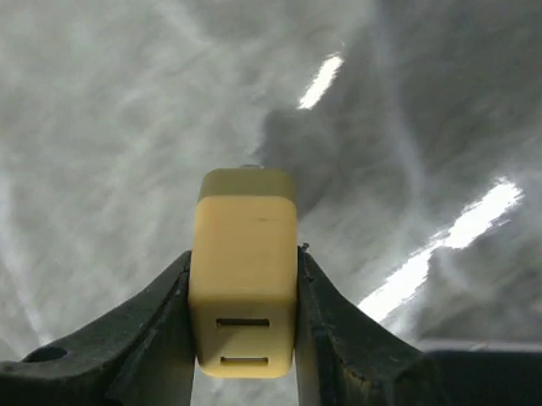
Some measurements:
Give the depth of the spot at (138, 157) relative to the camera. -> About 0.183 m.
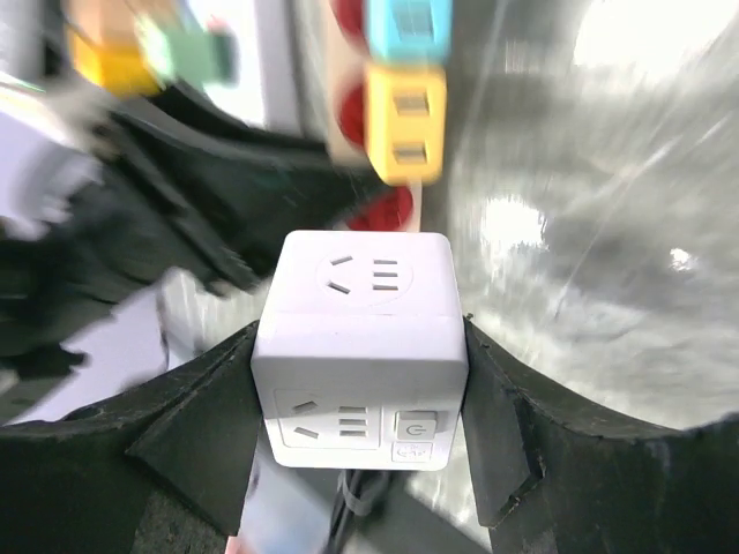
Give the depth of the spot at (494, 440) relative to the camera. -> About 0.094 m.
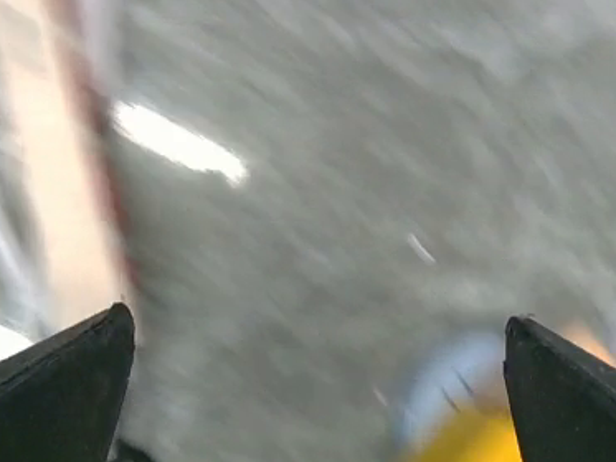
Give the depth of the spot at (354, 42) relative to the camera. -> About 0.364 m.
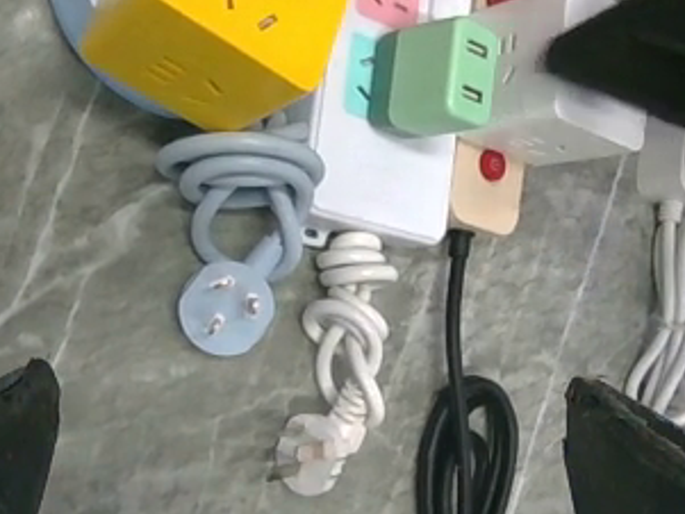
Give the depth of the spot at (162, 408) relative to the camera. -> About 0.344 m.
